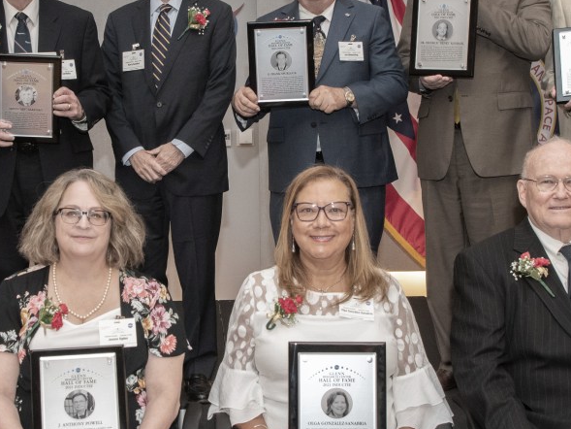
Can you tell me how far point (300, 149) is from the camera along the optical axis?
14.0ft

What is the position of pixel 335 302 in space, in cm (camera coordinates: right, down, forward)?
(14, 25, 314)

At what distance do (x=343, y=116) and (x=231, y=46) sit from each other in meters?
0.52

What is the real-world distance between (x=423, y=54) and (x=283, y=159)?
66 centimetres

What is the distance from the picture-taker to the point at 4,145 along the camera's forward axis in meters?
4.06

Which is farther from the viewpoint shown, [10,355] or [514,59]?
[514,59]

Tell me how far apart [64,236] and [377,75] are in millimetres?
1652

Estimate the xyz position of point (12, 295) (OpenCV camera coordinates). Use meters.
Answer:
(-0.78, 0.23, 3.10)

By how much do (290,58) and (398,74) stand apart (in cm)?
45

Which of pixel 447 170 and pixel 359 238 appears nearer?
pixel 359 238

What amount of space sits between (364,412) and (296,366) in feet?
0.72

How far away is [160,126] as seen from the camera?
4.24 meters

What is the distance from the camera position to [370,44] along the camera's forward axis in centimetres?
432

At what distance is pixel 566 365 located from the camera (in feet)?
10.4

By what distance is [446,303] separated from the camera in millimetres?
4410

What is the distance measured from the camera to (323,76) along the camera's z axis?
4.30 m

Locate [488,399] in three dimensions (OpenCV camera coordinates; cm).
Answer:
(56, 52, 311)

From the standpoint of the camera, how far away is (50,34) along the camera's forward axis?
13.9 feet

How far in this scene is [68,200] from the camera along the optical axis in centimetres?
309

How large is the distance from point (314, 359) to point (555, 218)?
2.68 ft

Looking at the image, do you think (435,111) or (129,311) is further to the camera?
(435,111)
